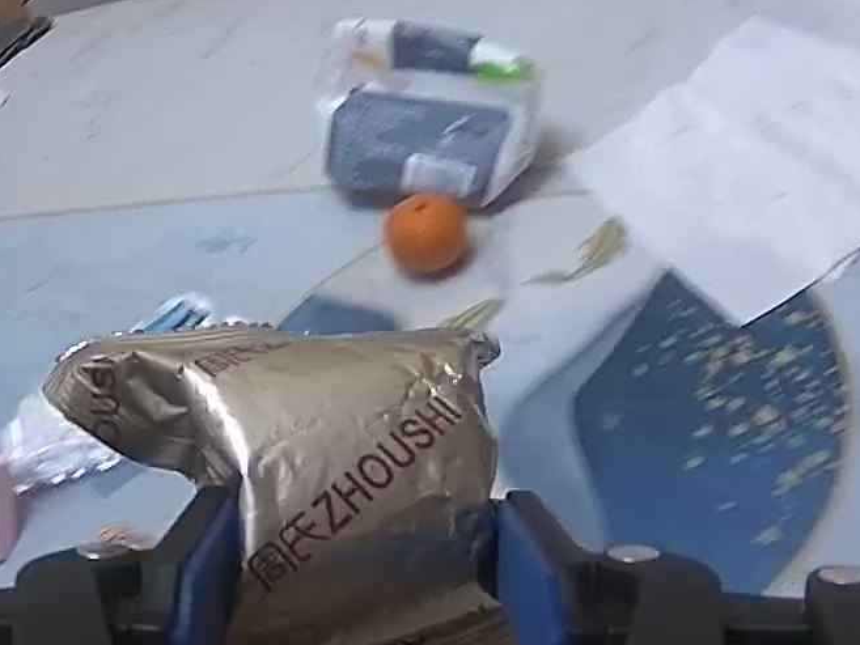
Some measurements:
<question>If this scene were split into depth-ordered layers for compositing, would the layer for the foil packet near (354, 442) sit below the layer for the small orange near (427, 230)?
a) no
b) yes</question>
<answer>a</answer>
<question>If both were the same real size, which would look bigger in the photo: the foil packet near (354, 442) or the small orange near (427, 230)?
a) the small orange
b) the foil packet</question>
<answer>b</answer>
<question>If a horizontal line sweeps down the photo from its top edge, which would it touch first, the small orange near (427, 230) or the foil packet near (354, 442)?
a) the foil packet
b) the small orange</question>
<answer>b</answer>
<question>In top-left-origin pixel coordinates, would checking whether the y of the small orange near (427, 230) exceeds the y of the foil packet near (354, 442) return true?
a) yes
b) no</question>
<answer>b</answer>
